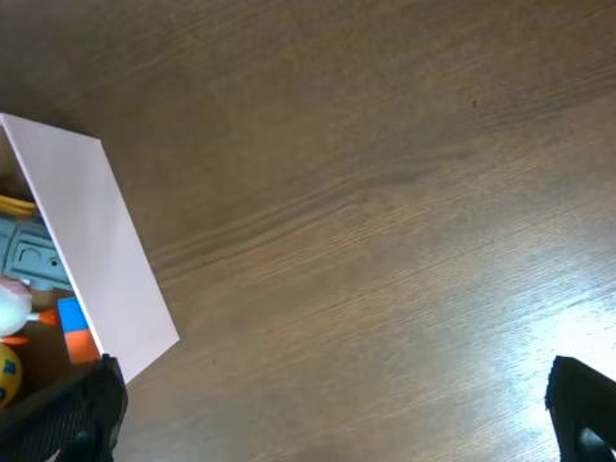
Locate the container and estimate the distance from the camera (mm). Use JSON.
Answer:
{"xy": [99, 244], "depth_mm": 304}

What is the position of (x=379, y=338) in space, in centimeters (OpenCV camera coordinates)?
(6.1, 9.2, 35.5)

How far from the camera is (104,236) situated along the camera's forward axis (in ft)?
1.03

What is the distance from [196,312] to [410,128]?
0.787ft

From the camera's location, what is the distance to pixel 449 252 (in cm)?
34.7

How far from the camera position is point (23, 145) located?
267 millimetres

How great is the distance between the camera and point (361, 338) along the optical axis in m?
0.36

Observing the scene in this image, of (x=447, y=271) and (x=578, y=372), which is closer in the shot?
(x=578, y=372)

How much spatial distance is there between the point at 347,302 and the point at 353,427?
4.37 inches

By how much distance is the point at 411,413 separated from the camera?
1.168 feet

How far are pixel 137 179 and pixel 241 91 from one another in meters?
0.12

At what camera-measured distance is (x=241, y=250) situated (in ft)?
1.18

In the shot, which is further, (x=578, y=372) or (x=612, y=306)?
(x=612, y=306)

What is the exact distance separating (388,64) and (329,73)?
5.0cm

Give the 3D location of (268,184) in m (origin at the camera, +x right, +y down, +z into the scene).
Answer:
(-0.033, -0.040, 0.355)

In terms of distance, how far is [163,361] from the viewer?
370mm

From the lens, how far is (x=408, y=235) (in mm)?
348
